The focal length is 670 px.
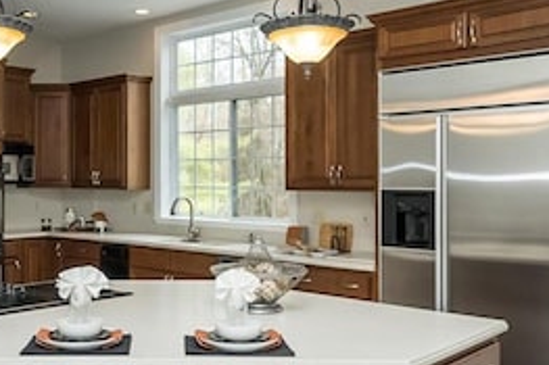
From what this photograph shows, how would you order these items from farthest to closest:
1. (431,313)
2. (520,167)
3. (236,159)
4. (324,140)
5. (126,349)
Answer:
1. (236,159)
2. (324,140)
3. (520,167)
4. (431,313)
5. (126,349)

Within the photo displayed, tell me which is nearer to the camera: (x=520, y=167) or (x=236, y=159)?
(x=520, y=167)

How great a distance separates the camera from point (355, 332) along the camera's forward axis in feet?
7.36

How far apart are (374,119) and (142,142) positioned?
2.56m

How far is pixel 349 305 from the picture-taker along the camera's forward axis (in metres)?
2.77

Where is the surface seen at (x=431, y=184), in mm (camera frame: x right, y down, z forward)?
(843, 10, 3930)

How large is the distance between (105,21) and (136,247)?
7.24 ft

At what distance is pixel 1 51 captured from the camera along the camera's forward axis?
2.54 metres

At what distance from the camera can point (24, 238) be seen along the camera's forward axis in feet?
19.7

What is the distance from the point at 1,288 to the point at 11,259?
349 cm

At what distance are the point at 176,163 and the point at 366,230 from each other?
2.17 metres

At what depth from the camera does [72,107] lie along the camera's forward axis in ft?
21.5

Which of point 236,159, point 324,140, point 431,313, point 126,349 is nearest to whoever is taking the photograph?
point 126,349

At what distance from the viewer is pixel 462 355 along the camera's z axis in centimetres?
228

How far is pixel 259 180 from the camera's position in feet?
18.6

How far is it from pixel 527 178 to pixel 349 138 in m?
1.26

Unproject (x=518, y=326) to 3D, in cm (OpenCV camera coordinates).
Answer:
(122, 74, 371)

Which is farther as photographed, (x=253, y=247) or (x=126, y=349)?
(x=253, y=247)

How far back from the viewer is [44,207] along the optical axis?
22.5ft

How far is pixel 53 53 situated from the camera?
703 centimetres

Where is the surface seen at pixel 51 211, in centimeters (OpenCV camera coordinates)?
(-238, 31, 690)

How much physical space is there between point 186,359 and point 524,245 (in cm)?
239

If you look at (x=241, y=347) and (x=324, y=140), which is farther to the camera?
(x=324, y=140)
